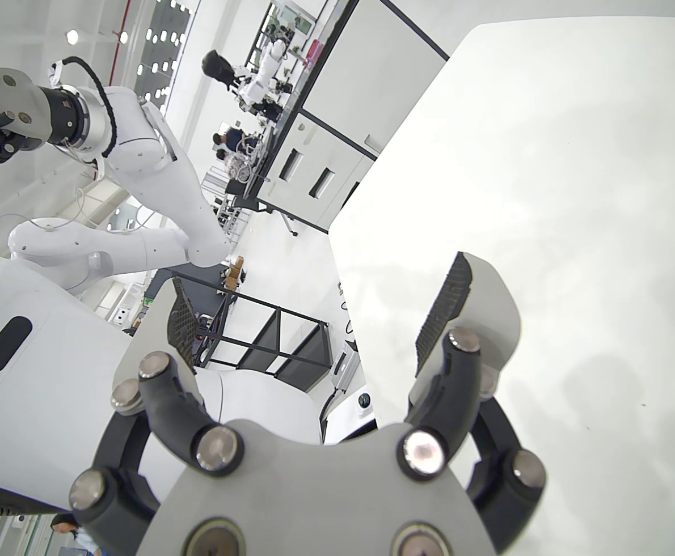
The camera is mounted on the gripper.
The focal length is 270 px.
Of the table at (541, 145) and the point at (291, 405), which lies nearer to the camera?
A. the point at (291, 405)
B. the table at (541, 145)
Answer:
B
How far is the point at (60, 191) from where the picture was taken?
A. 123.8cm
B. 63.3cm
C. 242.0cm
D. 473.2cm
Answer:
D
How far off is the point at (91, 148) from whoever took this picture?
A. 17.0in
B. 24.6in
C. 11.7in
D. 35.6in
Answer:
C
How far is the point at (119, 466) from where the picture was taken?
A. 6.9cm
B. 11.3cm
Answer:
A
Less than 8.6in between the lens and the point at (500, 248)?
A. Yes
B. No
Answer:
B
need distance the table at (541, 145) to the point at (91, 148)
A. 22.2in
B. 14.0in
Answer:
A
